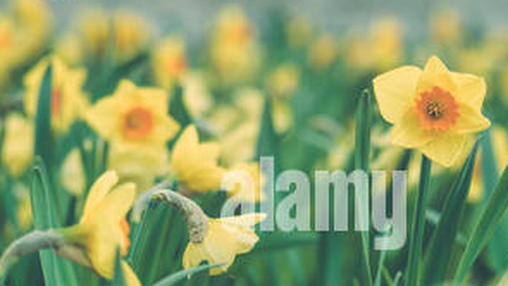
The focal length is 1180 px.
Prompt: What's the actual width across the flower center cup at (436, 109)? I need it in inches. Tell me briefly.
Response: About 1.1 inches.

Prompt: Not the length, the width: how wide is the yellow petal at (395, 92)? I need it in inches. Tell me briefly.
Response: I'd put it at 1.4 inches.

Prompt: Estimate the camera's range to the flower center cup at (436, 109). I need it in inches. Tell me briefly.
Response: The depth is 28.6 inches.

